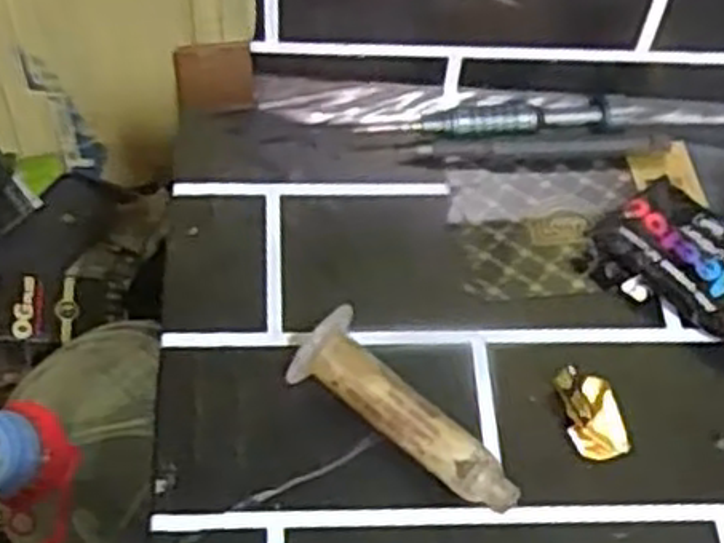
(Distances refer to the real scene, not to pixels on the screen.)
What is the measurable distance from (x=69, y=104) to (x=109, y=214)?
13.6cm

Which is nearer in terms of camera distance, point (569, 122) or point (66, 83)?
point (569, 122)

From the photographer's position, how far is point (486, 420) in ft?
1.23

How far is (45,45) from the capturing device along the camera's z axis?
1.14m

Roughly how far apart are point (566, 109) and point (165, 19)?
0.76 meters

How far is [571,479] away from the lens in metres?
0.36

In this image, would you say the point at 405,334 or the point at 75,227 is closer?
the point at 405,334

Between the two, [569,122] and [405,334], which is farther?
[569,122]

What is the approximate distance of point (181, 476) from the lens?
0.35 m

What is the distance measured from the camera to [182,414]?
37.0cm

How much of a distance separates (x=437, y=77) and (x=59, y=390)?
50.1 centimetres

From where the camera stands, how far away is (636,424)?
377mm

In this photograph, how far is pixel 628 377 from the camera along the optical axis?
390 millimetres

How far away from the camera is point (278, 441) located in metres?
0.36

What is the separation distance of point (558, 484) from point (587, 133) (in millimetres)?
157

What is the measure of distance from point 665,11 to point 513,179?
87mm

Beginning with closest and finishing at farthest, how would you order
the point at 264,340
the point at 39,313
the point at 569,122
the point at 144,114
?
the point at 264,340 → the point at 569,122 → the point at 39,313 → the point at 144,114

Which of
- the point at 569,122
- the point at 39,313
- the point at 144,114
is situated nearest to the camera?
the point at 569,122

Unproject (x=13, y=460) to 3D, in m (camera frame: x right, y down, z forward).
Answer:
(-0.242, 0.132, 0.724)

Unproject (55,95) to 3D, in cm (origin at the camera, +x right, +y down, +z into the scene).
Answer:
(-34.9, -20.1, 119.8)

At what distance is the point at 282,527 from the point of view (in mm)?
348

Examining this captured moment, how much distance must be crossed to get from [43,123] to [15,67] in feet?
0.27

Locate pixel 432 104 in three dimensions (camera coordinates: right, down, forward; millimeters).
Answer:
(30, -70, 448)
